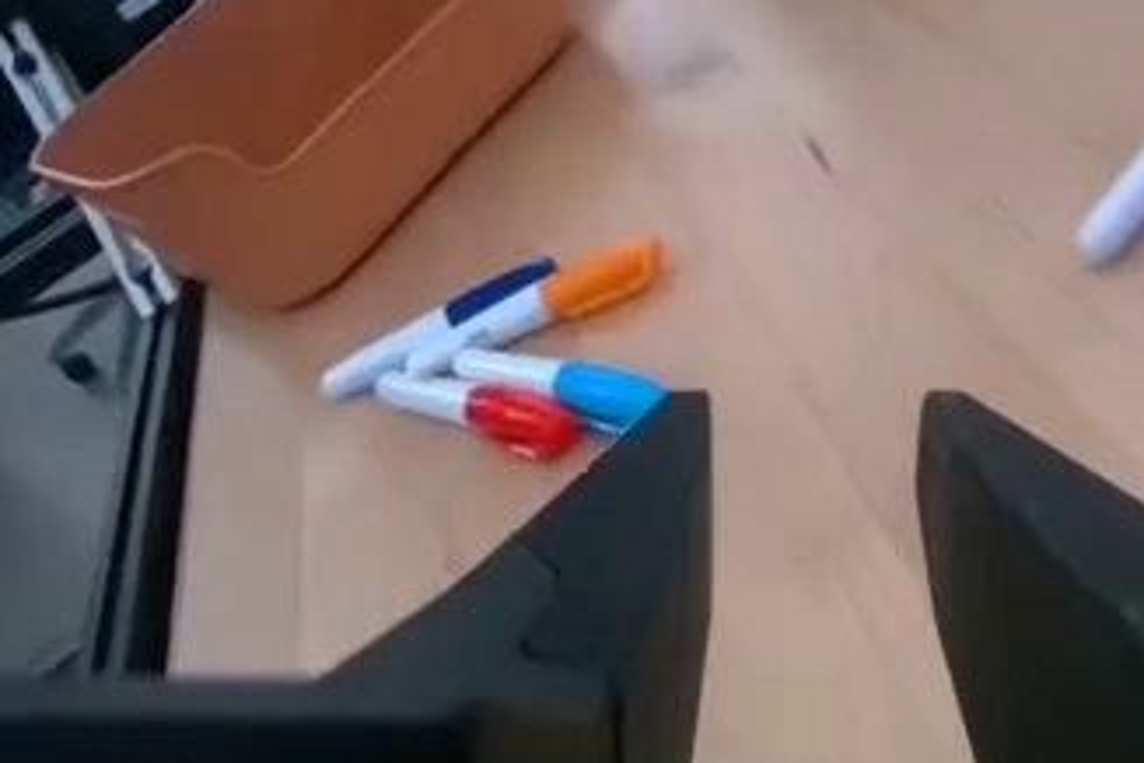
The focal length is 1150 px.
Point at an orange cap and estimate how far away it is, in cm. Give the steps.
Position in the image: (606, 278)
Opposite edges: (548, 304), (660, 254)
Span in pixels = √((660 − 548)² + (304 − 254)²) = 123 px
Physical span ≈ 3.5 cm
Distance = focal length × physical span ÷ span in pixels = 1150 × 3.5 ÷ 123 = 32.7 cm
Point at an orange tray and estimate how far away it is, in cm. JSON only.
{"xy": [250, 190], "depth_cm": 37.9}
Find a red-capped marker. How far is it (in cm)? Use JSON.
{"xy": [530, 425], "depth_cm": 28.7}
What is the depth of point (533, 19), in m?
0.438
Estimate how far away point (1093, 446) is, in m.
0.218
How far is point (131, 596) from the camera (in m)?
0.323
